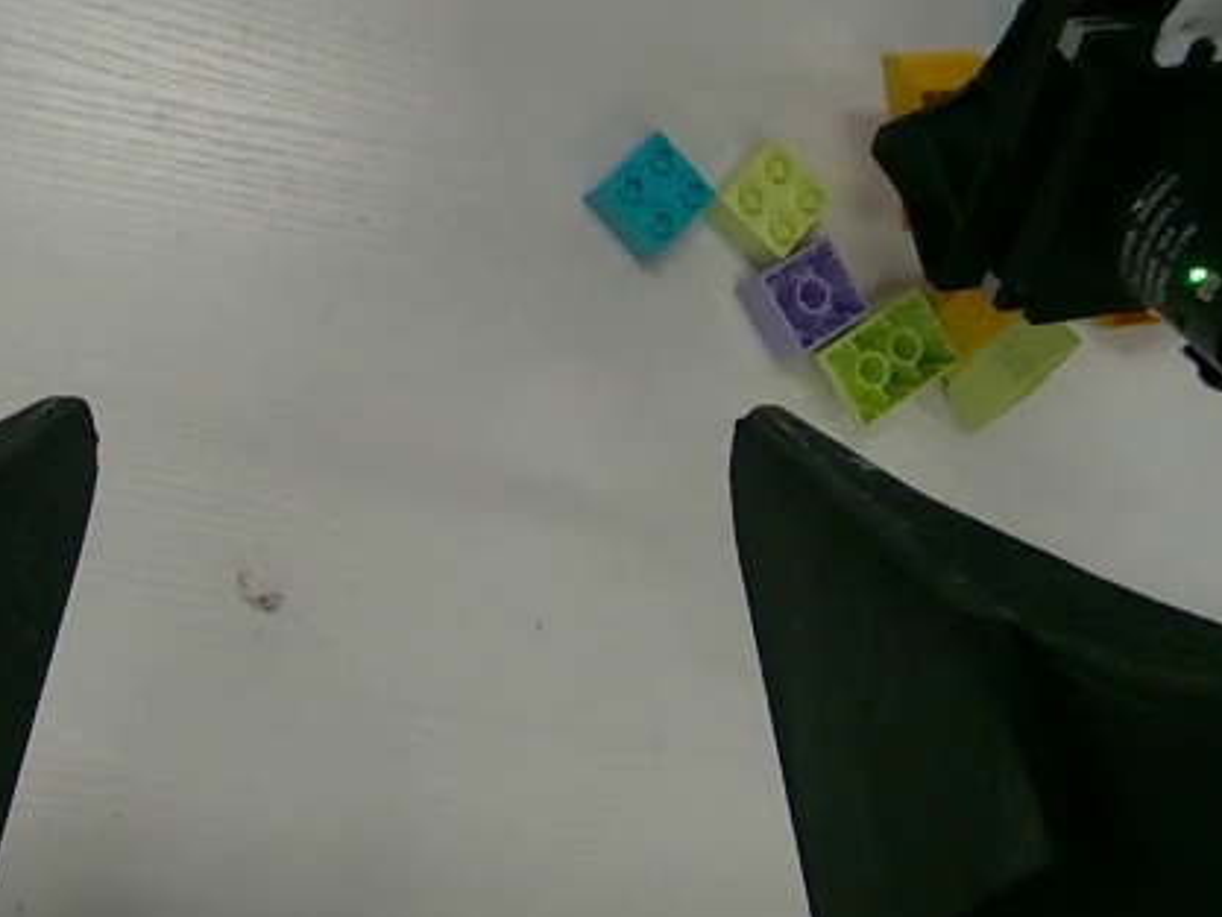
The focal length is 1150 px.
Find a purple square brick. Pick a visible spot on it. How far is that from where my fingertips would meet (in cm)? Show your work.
Where the fingertips would meet: pixel (403, 426), depth ≈ 14.9 cm
Purple square brick: pixel (804, 300), depth ≈ 40.8 cm
Ahead = object depth - fingertip depth = 40.8 - 14.9 = 25.9 cm
Right of the fingertips ≈ 13.4 cm
Down from the fingertips ≈ -1.5 cm
Distance = √(ahead² + right² + down²) = √(25.9² + 13.4² + (-1.5)²) = 29.2 cm
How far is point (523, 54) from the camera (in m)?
0.410
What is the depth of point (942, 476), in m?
0.425
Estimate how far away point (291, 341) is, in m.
0.382
